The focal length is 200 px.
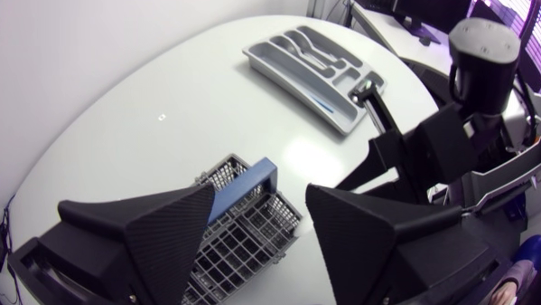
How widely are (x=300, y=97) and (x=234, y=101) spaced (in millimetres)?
164

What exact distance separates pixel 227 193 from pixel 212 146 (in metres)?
0.280

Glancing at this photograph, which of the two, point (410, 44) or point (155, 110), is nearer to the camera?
point (155, 110)

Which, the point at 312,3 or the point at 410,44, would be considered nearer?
the point at 312,3

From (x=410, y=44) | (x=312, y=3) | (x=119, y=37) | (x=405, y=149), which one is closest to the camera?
(x=405, y=149)

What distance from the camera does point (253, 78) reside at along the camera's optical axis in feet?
1.760

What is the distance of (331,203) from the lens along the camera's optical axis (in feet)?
0.259

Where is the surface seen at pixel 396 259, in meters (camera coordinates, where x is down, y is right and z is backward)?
(0.028, 0.032, -0.040)

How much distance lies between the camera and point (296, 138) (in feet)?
1.488

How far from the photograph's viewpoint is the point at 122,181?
370 millimetres

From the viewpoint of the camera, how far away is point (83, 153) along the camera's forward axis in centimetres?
38.6

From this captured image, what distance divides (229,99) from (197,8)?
423mm

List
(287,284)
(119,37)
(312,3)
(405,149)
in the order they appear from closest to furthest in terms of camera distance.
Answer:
(405,149)
(287,284)
(119,37)
(312,3)

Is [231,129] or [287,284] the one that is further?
[231,129]

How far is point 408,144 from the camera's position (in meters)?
0.141

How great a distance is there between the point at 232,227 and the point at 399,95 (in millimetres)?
630

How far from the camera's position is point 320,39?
60.9 cm

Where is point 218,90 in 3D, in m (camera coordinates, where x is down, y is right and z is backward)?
(-0.160, -0.137, -0.508)

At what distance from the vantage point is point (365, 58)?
63.8 centimetres

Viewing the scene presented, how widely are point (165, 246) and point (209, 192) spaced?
4.4 cm

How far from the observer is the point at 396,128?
0.516ft

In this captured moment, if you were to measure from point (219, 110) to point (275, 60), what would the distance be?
236mm

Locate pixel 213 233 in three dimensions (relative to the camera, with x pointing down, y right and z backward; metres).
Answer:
(0.102, -0.070, -0.236)
